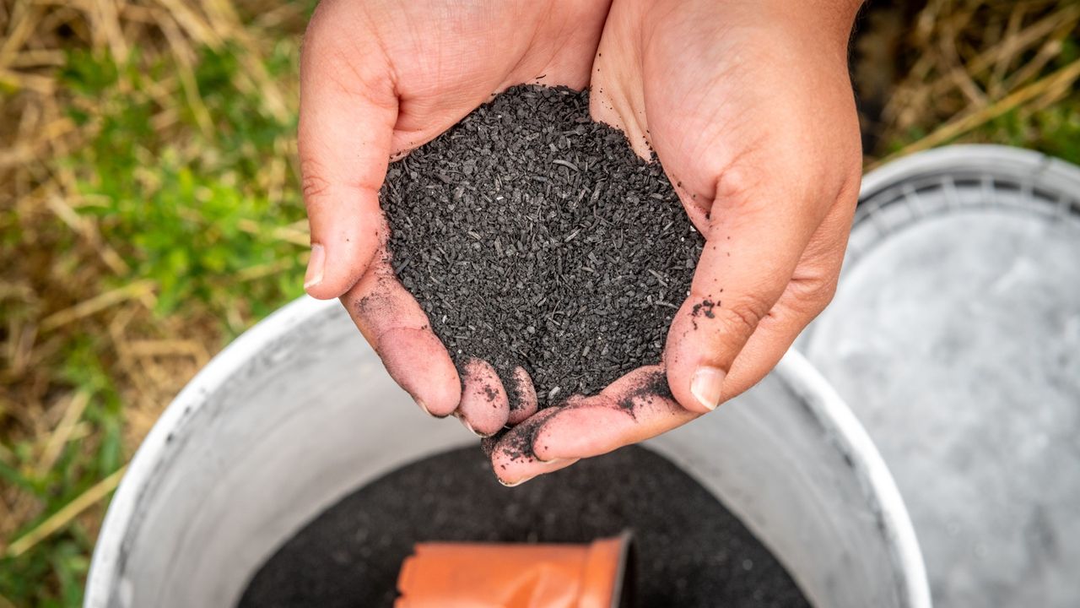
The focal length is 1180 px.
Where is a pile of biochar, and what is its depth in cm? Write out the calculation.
Position in the image: (542, 242)
Endpoints: (425, 145), (662, 346)
Size in the image = √((662 - 425)² + (346 - 145)²) = 311 px
Physical size ≈ 9.5 cm
Depth = focal length · physical size / size in the image = 1180 · 9.5 / 311 = 36.0 cm
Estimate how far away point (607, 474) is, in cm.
44.6
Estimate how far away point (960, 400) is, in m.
0.424
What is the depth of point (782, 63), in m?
0.333
